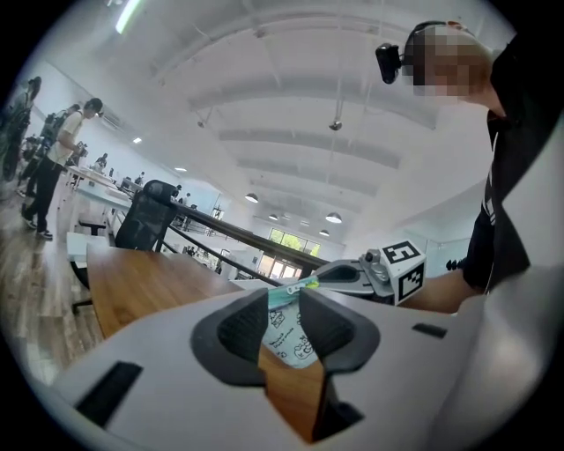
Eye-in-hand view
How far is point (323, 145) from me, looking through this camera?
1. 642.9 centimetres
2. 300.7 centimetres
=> 2.
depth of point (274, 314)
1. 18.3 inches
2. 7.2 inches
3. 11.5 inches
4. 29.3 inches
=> 2.
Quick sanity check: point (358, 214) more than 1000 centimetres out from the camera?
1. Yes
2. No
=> 2.
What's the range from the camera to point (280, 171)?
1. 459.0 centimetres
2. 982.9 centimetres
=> 1.
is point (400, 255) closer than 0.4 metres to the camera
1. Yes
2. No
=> 1.
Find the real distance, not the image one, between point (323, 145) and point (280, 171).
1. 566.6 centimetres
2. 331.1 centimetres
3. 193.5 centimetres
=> 3.
